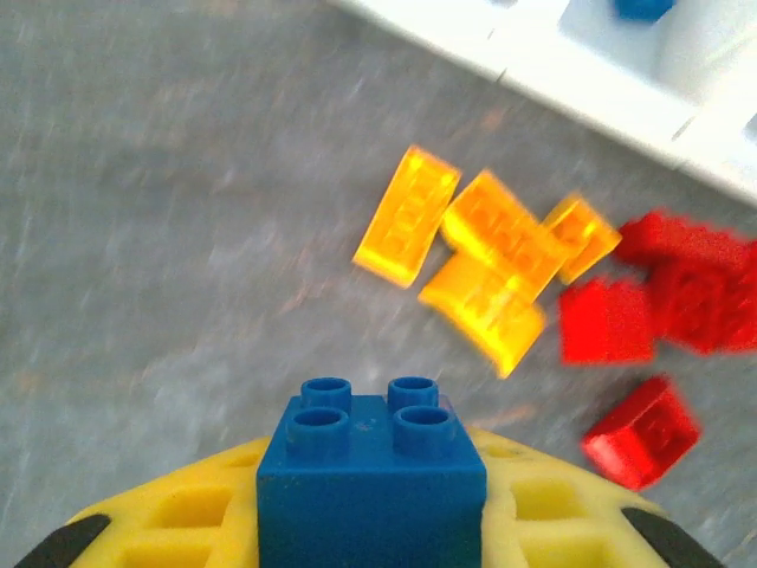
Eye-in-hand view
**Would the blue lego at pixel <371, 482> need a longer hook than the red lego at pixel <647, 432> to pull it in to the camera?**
no

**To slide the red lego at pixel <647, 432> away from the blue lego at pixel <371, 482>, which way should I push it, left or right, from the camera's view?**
right

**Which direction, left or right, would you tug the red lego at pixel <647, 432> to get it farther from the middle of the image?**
right

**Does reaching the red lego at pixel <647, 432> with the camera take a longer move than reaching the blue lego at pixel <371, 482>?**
yes

